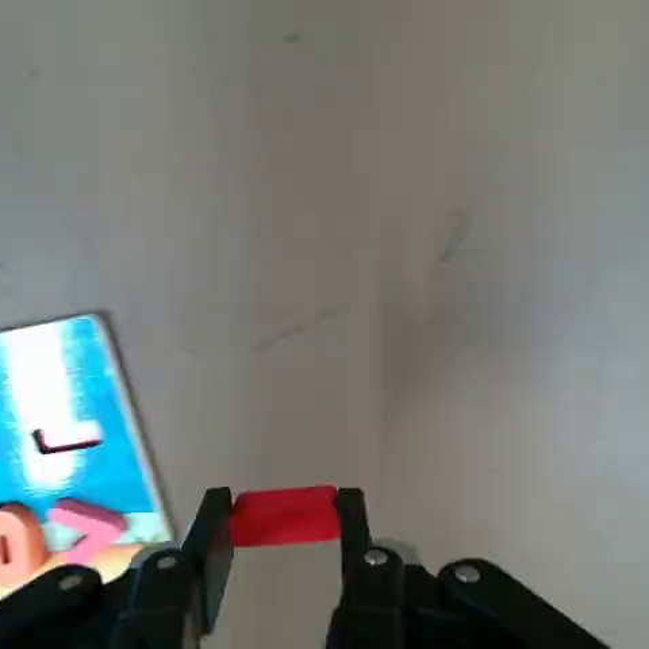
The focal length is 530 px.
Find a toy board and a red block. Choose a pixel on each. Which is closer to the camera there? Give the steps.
Toy board: at (15, 472), depth ≈ 24.1 cm
Red block: at (283, 517), depth ≈ 14.7 cm
Compare the depths: 14.7 < 24.1
Answer: red block
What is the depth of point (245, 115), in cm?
20.4
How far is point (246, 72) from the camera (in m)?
0.200
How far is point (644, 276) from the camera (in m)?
0.208
